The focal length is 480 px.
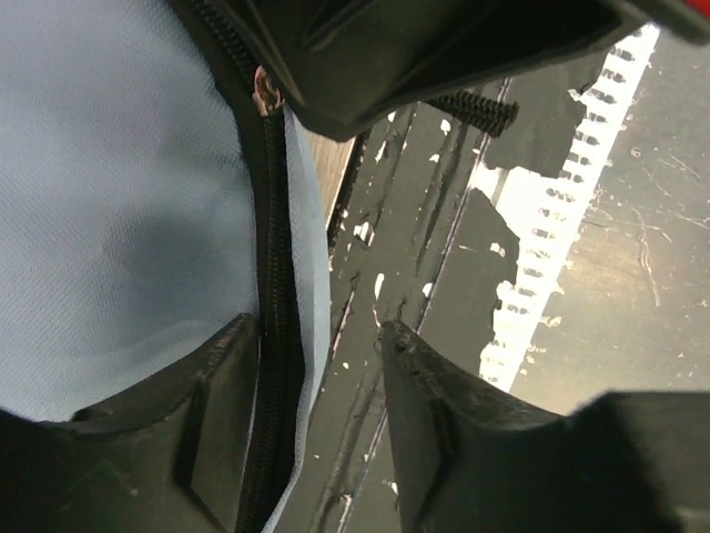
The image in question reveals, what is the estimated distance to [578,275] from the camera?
27.6 centimetres

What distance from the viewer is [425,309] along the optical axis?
0.877 ft

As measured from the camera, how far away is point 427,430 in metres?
0.08

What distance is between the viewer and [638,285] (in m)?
0.28

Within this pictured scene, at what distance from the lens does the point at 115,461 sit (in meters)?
0.05

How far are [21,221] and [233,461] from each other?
11.6 cm

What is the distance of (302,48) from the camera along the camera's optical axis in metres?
0.09

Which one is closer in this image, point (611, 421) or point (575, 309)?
point (611, 421)

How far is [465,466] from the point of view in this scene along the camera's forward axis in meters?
0.06

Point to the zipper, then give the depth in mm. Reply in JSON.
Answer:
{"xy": [275, 244], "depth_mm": 132}

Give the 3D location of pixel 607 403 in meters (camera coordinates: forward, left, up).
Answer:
(0.040, -0.020, -0.011)

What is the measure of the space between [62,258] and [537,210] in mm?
227

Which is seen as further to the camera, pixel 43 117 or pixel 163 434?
pixel 43 117

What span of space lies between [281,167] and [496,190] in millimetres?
163

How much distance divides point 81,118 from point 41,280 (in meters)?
0.06

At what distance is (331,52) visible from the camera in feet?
0.29

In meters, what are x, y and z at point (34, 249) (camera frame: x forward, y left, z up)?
(0.163, 0.114, 0.006)

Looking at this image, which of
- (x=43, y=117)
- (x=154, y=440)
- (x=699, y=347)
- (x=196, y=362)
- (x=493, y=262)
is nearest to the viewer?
(x=154, y=440)
